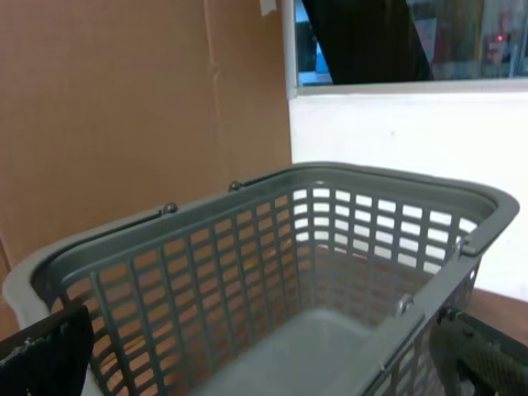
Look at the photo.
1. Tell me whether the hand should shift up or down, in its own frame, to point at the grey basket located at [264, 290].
Down
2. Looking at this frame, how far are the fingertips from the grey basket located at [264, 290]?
About 445 mm
